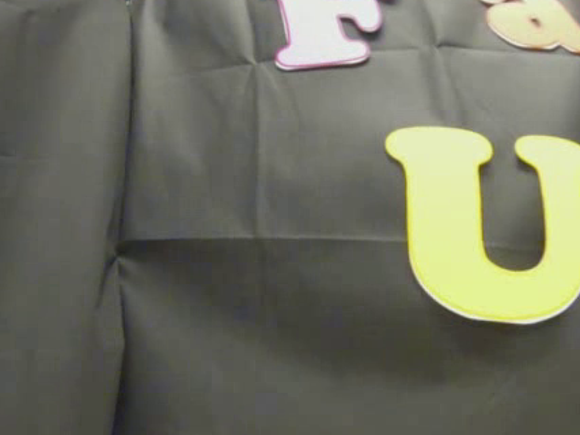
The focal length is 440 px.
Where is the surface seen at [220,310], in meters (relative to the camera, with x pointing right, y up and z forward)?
(-0.118, -0.181, 0.723)

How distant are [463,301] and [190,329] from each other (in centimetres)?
47.2

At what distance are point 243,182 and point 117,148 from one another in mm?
280

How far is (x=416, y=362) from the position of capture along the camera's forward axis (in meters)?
0.619

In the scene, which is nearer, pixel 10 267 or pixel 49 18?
pixel 10 267

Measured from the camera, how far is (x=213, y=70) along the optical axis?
2.714ft

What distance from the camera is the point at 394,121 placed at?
2.332 feet

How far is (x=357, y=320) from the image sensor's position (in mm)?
658

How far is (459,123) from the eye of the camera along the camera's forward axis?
26.70 inches

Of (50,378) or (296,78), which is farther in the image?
(296,78)

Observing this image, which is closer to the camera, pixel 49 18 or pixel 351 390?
pixel 351 390

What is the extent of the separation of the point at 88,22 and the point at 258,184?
57.0cm

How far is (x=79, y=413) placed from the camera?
0.642 meters

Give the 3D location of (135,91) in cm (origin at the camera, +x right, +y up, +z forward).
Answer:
(-30.4, 32.3, 87.4)

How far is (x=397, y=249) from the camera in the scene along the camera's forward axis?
666 millimetres

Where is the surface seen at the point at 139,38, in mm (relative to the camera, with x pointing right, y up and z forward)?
(-296, 492, 904)

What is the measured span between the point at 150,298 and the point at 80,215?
0.221 meters

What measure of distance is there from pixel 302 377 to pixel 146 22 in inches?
36.20

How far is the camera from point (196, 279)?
748mm

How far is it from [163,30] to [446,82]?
0.600m

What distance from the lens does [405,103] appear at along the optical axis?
0.712 metres
